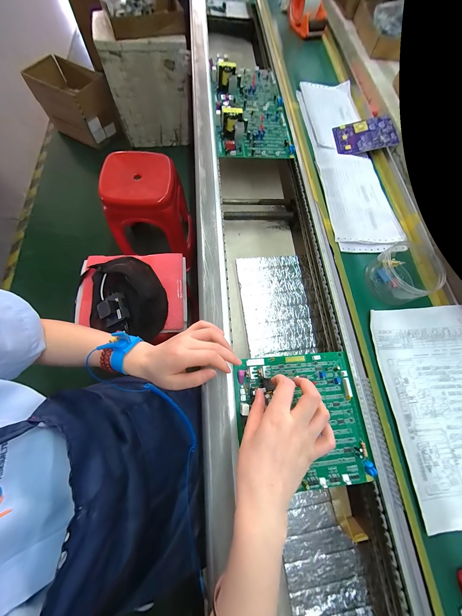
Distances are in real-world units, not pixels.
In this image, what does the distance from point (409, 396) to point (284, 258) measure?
13.63 inches

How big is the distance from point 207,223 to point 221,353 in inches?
10.21

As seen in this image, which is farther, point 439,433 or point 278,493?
point 439,433

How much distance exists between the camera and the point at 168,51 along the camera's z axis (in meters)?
1.046

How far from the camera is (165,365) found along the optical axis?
0.260 meters

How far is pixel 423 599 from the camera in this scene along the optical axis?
0.240 metres

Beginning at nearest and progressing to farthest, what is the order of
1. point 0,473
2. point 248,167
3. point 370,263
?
point 0,473, point 370,263, point 248,167

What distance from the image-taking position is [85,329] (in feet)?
1.066

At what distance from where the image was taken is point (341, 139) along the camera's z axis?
49.8 centimetres

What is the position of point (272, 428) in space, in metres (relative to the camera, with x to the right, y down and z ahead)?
(0.041, 0.120, 0.208)

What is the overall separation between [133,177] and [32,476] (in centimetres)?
92.8

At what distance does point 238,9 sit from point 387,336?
1273 mm

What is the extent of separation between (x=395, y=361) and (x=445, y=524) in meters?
0.199

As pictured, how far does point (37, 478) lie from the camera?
186mm

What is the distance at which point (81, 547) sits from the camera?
180 mm

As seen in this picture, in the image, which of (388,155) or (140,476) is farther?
(388,155)

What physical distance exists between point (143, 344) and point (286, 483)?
0.241m

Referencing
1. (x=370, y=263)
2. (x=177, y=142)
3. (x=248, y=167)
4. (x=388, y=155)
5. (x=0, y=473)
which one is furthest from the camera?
(x=177, y=142)

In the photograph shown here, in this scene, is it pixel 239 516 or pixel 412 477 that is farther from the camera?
pixel 412 477

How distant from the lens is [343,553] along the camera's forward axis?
33.5 centimetres

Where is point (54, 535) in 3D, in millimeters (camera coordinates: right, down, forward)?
(-158, 203, 186)

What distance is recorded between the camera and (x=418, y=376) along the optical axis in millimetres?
326

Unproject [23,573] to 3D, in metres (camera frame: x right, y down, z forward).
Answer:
(-0.160, 0.205, 0.160)
